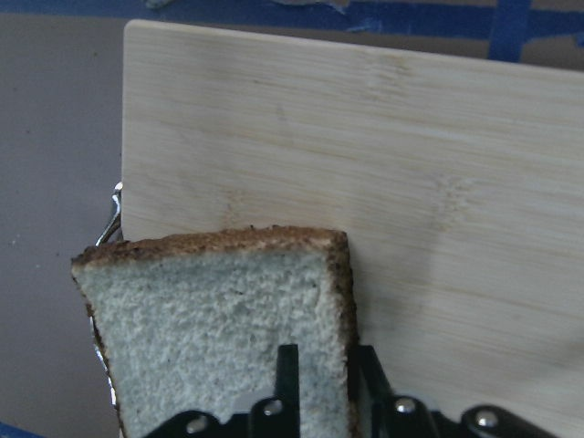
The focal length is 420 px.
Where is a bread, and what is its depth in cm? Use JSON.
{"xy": [193, 312], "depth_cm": 15.9}
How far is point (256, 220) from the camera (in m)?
0.158
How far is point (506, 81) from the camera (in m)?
0.126
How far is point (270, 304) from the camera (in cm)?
15.0
